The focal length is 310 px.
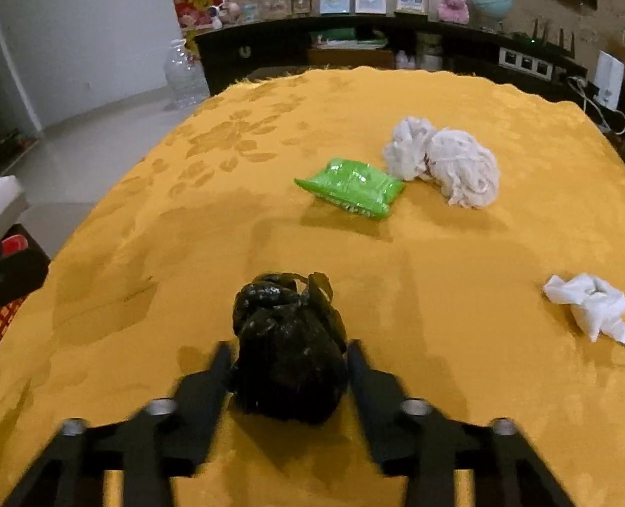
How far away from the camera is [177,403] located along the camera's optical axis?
73mm

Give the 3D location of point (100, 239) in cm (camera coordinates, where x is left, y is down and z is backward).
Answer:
(17.2, -1.4, -21.0)

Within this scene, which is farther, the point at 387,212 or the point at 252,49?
the point at 252,49

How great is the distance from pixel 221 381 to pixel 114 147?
181.5cm

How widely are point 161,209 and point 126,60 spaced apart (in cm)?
238.1

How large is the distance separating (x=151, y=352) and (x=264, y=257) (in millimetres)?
84

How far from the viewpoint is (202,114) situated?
1.188 feet

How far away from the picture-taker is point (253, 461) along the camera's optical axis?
10.5 centimetres

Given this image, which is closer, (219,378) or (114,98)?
(219,378)

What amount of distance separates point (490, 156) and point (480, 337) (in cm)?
12.1

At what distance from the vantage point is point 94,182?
115.6 centimetres

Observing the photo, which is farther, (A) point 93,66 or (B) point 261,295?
(A) point 93,66

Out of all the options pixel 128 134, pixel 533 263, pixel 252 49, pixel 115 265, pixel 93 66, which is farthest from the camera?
pixel 93 66

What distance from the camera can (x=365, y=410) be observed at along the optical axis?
78 millimetres

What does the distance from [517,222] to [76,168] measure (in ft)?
6.36

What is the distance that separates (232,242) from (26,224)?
1.66 meters

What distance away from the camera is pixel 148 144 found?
51.66 inches

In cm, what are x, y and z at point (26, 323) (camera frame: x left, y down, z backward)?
(21.9, 5.0, -15.6)

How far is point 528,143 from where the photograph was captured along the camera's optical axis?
26.9 centimetres

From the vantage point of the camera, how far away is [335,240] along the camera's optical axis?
0.607 feet

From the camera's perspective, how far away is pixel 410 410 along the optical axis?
73 millimetres

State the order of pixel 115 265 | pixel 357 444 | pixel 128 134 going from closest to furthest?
pixel 357 444, pixel 115 265, pixel 128 134

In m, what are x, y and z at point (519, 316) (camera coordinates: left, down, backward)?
(-0.114, 0.032, -0.139)
